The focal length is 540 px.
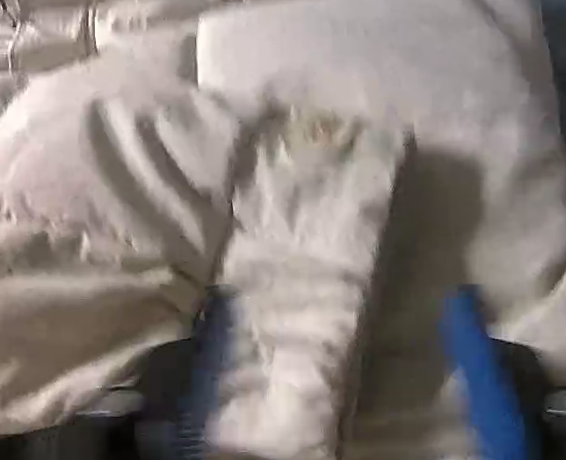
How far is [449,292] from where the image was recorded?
0.490ft

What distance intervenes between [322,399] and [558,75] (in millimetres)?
205

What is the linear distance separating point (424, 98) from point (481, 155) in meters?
0.035

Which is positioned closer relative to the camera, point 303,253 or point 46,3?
point 303,253

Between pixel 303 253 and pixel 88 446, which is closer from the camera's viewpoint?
pixel 88 446

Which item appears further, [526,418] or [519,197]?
[519,197]

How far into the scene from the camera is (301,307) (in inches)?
5.85

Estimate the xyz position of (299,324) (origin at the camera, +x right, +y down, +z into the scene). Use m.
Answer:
(0.004, 0.026, 0.147)

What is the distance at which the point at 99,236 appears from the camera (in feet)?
0.566

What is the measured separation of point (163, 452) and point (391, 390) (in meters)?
0.080

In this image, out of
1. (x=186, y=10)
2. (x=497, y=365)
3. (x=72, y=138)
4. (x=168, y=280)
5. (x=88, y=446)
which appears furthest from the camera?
(x=186, y=10)

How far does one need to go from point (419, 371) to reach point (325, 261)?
40 millimetres

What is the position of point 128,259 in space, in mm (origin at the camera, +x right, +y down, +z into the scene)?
(-50, 10, 170)

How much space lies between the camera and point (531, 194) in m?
0.158

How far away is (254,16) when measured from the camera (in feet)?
0.793

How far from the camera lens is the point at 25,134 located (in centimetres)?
20.0

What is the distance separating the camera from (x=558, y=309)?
0.435 ft

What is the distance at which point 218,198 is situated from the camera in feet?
0.566

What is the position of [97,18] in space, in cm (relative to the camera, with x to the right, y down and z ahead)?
(-11.9, -12.8, 30.7)

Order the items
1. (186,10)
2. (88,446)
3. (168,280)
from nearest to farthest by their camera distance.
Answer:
(88,446)
(168,280)
(186,10)

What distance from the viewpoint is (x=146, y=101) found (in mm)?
197
